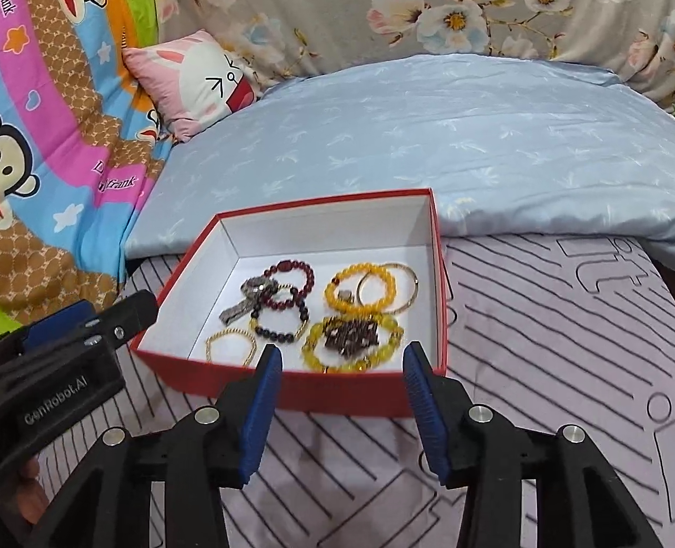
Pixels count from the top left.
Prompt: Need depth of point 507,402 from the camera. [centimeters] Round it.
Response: Around 19 cm.

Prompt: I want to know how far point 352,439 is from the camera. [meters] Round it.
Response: Point 352,439 sits about 0.20 m away.

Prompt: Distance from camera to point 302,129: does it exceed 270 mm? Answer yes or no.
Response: yes

